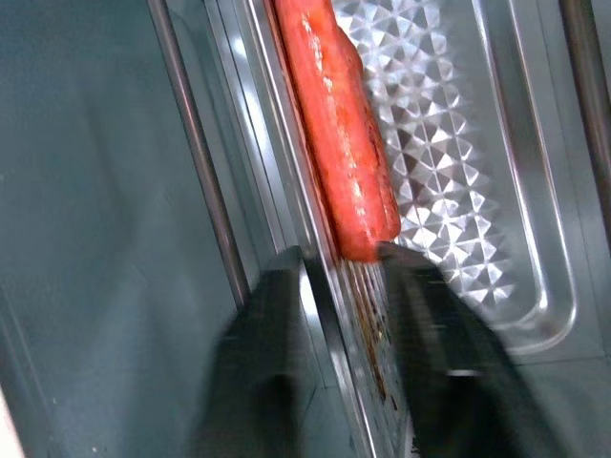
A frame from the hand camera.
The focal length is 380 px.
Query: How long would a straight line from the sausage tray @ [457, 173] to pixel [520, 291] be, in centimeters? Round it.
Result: The sausage tray @ [457, 173] and pixel [520, 291] are 7 centimeters apart.
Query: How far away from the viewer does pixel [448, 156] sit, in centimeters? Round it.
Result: From where the picture was taken, pixel [448, 156] is about 20 centimeters away.
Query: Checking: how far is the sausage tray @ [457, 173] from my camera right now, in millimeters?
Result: From where the picture was taken, the sausage tray @ [457, 173] is about 205 millimeters away.
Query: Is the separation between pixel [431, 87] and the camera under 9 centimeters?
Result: no
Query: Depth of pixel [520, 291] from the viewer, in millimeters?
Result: Pixel [520, 291] is at a depth of 208 millimeters.
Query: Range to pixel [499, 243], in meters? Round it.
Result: In this image, the depth of pixel [499, 243] is roughly 0.21 meters.
